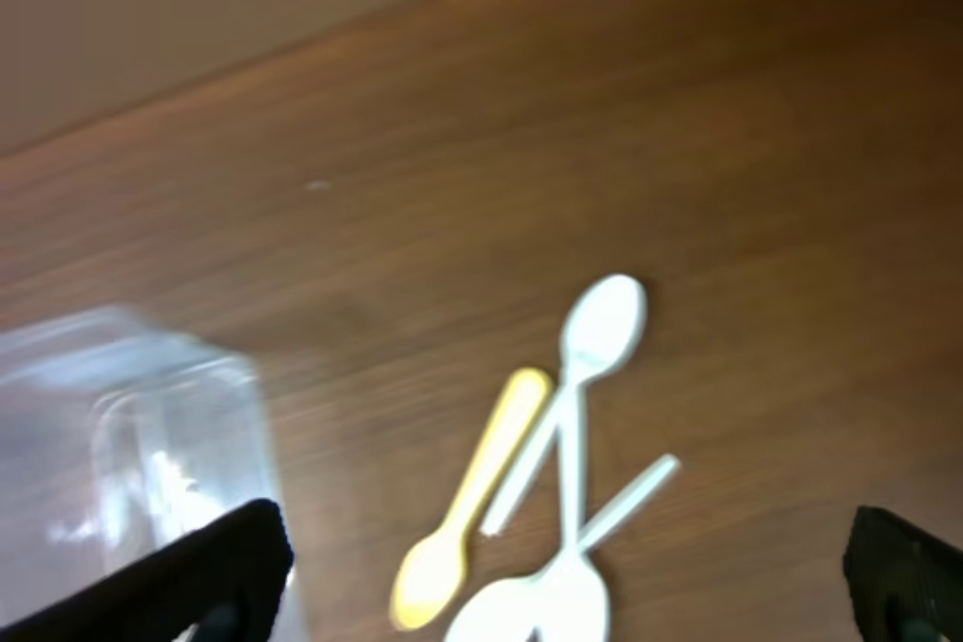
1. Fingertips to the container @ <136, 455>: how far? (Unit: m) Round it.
0.38 m.
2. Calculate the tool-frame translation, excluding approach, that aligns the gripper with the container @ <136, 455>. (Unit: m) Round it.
Left by 0.27 m; down by 0.16 m.
